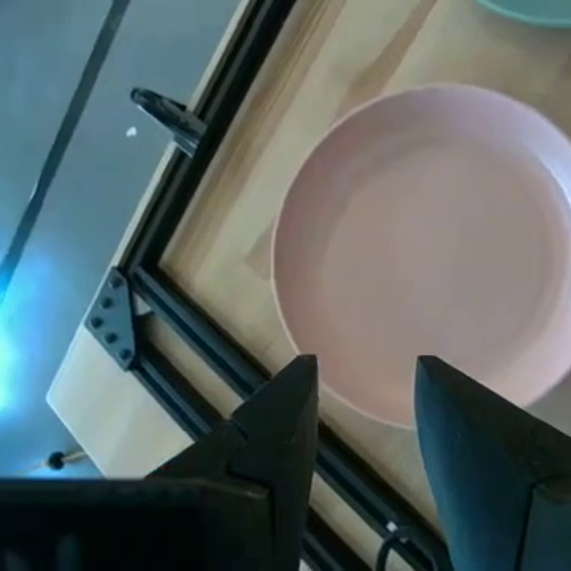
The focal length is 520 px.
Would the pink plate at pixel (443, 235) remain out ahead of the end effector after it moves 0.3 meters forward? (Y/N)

N.

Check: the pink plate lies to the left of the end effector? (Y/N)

N.

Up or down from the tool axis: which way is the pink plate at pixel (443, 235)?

Down.

